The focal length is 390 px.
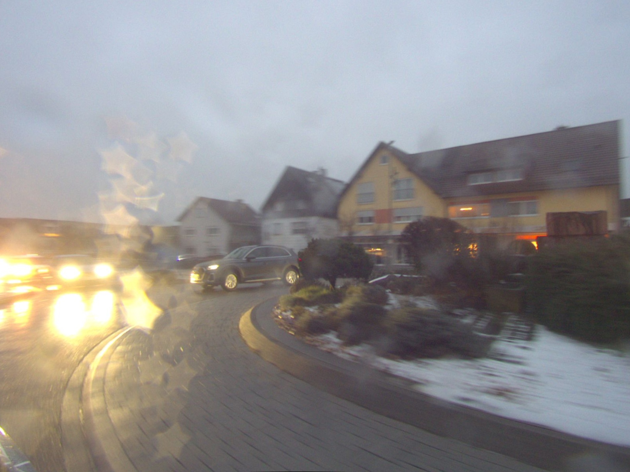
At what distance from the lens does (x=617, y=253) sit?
5.54 m

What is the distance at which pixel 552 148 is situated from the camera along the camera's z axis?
3390cm

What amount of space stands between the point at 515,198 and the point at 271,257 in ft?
80.9

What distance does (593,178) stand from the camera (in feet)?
95.3

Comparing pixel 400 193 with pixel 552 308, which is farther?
pixel 400 193

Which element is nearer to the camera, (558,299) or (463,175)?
(558,299)

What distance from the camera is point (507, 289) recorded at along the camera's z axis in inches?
240

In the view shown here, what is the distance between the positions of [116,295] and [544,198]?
30.5m

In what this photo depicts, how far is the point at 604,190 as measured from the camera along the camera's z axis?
28.7 metres

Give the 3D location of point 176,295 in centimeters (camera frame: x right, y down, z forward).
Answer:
(-475, 198, 1333)

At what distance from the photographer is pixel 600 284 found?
4968 mm

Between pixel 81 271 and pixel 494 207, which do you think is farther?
pixel 494 207

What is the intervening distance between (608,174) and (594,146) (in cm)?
421

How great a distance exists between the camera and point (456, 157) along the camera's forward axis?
3974 cm

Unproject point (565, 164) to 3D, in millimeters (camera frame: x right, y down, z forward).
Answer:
(19529, -5412, 31386)

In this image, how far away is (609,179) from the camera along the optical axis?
28.3 metres

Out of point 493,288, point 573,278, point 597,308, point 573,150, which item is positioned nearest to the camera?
point 597,308

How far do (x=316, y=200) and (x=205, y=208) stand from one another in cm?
1830

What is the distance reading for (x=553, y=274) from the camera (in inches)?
220

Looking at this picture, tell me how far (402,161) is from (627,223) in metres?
31.6

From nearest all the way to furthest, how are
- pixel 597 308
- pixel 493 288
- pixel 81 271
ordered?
pixel 597 308 → pixel 493 288 → pixel 81 271

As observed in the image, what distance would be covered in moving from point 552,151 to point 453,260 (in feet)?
107

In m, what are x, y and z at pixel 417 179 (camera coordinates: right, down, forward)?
(9.62, -5.20, 37.29)
